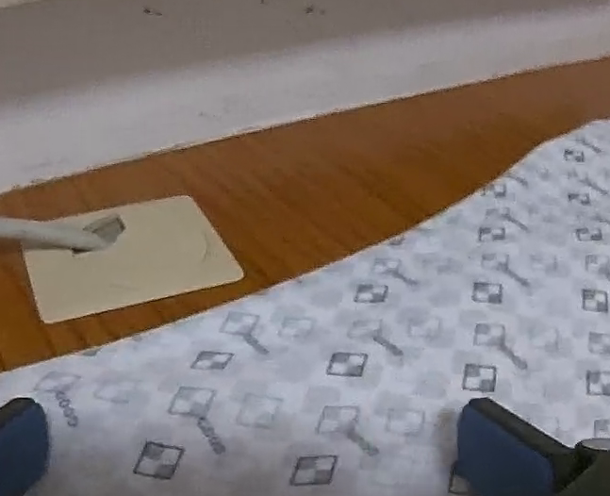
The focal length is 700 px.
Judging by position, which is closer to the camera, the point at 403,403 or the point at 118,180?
the point at 403,403

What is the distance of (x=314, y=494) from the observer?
0.148 metres

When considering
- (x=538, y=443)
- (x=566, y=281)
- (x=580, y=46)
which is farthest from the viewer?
(x=580, y=46)

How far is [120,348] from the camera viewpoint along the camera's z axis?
183 millimetres

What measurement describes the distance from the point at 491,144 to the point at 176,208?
0.156 metres

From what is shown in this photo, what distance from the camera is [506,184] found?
26.9cm

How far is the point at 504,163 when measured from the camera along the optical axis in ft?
1.037

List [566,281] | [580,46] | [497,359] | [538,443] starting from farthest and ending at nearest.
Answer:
[580,46] > [566,281] > [497,359] > [538,443]

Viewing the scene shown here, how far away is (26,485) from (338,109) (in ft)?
0.834

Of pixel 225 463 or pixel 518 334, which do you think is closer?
pixel 225 463

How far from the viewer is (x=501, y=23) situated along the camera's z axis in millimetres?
391

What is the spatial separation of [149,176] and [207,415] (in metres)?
0.139

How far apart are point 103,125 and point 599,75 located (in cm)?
32.3

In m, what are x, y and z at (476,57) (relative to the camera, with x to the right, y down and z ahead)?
(0.099, -0.107, 0.390)

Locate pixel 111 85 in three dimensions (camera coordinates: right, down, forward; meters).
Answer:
(-0.076, -0.064, 0.270)

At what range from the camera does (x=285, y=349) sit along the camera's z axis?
18.7 cm

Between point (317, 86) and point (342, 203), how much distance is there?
0.082m

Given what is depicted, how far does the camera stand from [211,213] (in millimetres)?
262

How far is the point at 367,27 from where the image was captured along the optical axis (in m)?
0.335

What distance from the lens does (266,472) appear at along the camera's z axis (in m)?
0.153

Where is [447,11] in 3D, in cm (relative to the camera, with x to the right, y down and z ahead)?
(7.7, -12.4, 36.1)

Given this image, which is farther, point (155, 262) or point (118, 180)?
point (118, 180)

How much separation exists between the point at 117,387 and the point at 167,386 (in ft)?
0.041
